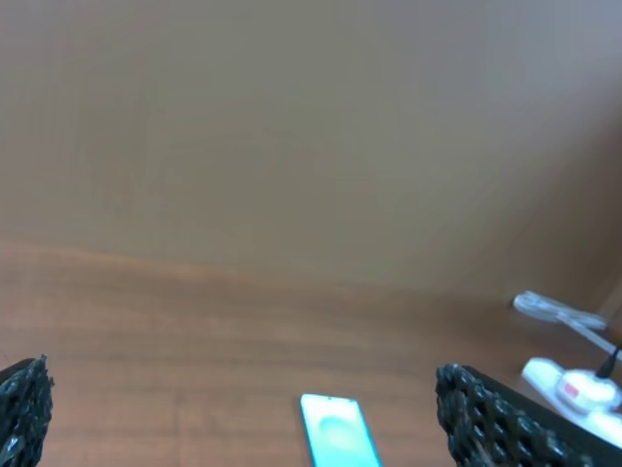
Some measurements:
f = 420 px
<question>Would you need to slide right to line up with the phone?</question>
<answer>yes</answer>
<question>Estimate the vertical offset, in the tool frame, from the end-effector axis to the phone.</question>
<answer>Measured in the wrist cam image, the phone's vertical distance from the end effector's aim line is 29.8 centimeters down.</answer>
<question>Looking down the gripper's axis, how far ahead of the tips is the phone?</question>
<answer>Measured along the approach axis, the fingertips are short of the phone by 21.6 centimeters.</answer>
